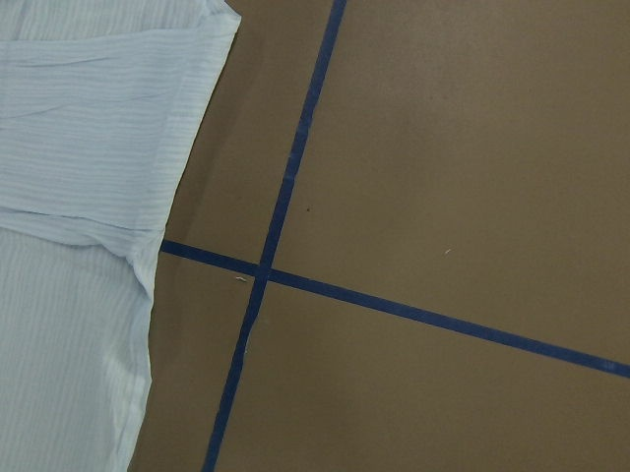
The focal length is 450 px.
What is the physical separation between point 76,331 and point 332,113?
26.2 cm

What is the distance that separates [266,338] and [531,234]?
223mm

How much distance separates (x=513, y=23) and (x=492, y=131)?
0.086m

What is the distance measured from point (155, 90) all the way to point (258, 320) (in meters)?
0.195

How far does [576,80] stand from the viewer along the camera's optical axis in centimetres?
35.4

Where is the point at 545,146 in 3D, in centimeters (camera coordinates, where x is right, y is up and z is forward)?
(17.9, 6.9, 35.5)

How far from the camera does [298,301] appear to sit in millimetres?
357

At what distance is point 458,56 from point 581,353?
25.2 centimetres

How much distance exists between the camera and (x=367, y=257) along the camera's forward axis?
35.6 cm

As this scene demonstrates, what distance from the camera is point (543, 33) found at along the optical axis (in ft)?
1.162

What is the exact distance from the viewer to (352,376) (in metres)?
0.357

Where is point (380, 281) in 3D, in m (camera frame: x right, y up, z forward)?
(0.050, -0.037, 0.357)

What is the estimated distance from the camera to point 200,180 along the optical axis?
1.168ft

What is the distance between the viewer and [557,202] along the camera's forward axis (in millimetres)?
356

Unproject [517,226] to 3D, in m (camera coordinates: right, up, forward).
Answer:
(0.157, 0.006, 0.356)

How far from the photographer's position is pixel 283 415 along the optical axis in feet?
1.174

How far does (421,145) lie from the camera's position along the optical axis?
0.355 meters

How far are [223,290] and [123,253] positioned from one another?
8.0 centimetres
